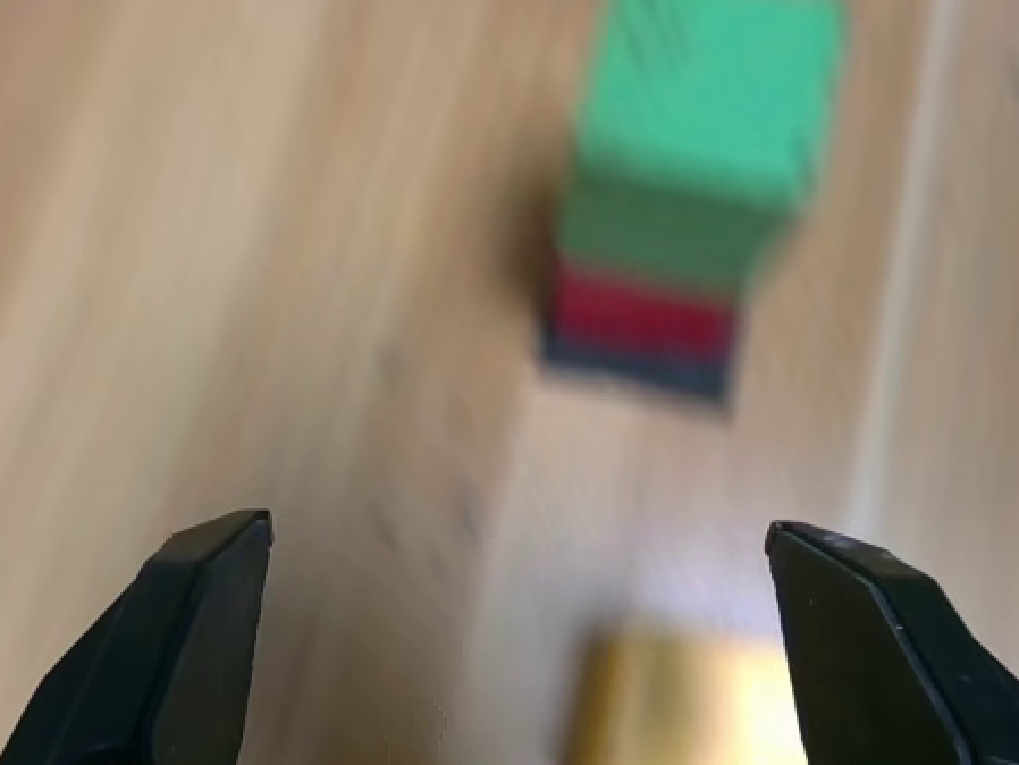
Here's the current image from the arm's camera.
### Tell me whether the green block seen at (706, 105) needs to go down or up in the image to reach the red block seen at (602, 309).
down

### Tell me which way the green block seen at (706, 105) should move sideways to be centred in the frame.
left

